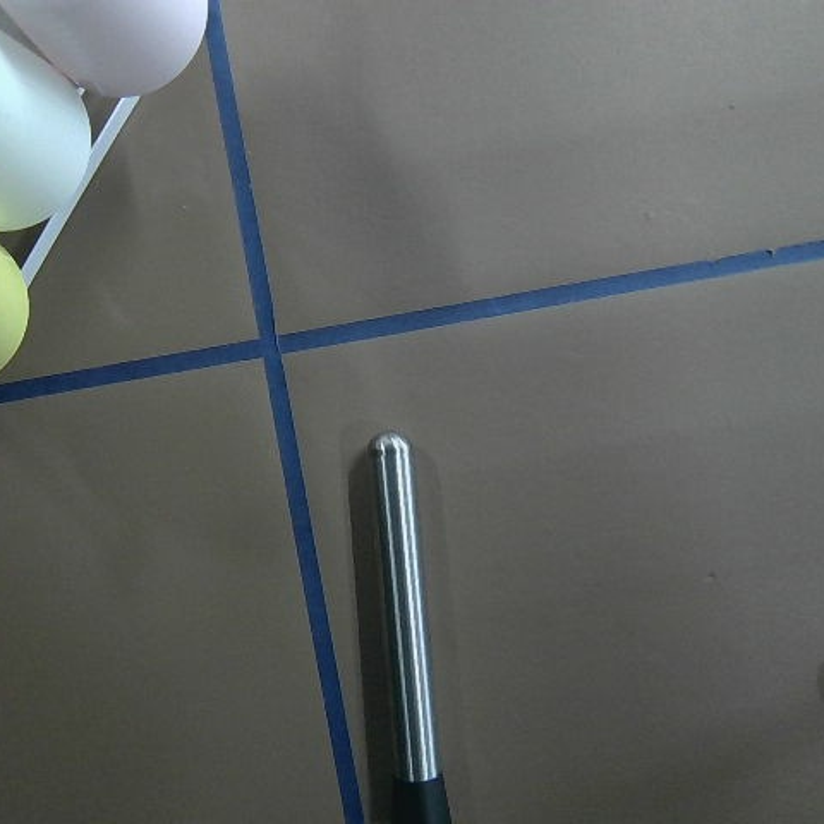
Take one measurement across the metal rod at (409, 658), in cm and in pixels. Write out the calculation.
True size ~ 17.4 cm
Endpoints: (391, 433), (419, 782)
Size in the image = sqrt((419 - 391)**2 + (782 - 433)**2) = 350 px
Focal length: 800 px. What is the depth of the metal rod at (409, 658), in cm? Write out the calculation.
Depth = focal length * true size / size in the image = 800 * 17.4 / 350 = 39.8 cm
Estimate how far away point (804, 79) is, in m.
0.414
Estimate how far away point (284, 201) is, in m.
0.413
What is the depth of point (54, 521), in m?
0.415
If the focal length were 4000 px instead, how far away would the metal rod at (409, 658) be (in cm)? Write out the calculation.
Depth = focal length * true size / size in the image = 4000 * 17.4 / 350 = 198.9 cm
